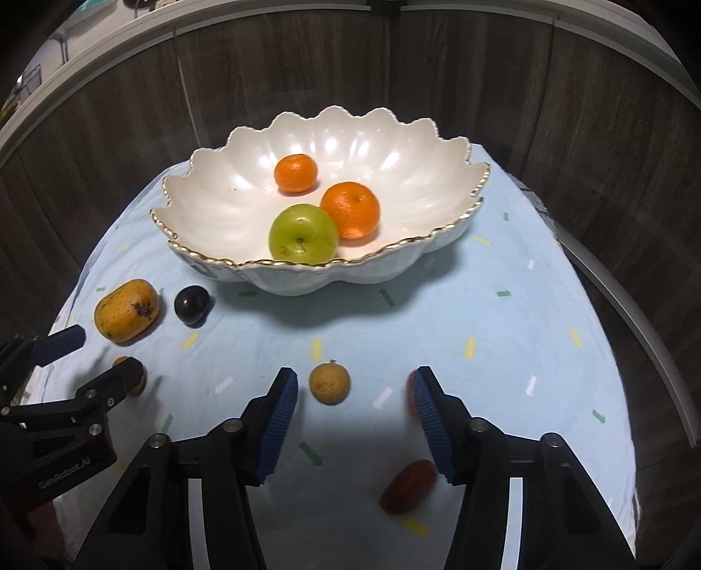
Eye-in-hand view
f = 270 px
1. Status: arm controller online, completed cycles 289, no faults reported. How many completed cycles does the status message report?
289 cycles
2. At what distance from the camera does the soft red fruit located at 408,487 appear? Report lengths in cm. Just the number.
10.2
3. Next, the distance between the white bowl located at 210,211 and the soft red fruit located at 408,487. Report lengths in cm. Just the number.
27.0
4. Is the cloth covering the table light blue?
Yes, the cloth covering the table is light blue.
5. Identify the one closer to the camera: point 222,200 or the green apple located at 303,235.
green apple located at 303,235
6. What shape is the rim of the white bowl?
The rim of the bowl is scalloped, with a wavy, petal-like edge.
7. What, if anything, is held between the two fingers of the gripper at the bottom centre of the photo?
The gripper does not appear to be holding anything, as its fingers are open.
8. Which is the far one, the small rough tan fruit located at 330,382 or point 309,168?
point 309,168
